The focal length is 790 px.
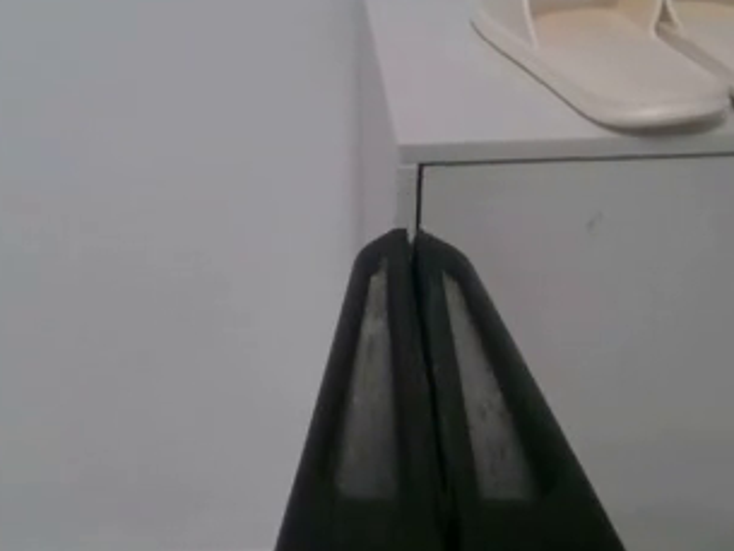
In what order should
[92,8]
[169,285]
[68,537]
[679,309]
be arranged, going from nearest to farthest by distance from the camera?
[679,309] < [92,8] < [169,285] < [68,537]

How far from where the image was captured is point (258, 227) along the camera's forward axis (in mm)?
553

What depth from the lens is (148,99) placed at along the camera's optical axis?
0.500m

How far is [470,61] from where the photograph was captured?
1.138 ft

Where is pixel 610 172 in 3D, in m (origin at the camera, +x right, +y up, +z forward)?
(0.089, 0.038, 0.294)

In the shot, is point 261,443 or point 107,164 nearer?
point 107,164

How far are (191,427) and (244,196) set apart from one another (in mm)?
222

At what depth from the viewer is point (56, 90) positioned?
49.1cm

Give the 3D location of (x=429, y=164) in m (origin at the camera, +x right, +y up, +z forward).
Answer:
(0.022, 0.040, 0.284)

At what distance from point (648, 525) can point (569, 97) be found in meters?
0.248

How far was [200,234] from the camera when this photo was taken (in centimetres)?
55.3

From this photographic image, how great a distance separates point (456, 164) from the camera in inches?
11.19

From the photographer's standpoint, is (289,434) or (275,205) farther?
(289,434)

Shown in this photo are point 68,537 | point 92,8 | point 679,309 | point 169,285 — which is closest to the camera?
point 679,309

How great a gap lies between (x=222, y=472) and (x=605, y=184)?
492 millimetres

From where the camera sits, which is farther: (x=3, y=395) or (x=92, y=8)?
(x=3, y=395)

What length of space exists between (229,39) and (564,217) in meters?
0.274

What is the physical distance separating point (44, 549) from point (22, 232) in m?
0.347

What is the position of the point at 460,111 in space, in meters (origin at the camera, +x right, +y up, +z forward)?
(0.035, 0.062, 0.300)

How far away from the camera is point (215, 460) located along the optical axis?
2.215ft

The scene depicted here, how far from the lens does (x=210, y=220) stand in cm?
54.7

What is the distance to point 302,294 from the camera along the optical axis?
0.585m

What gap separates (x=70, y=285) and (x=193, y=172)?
0.431ft
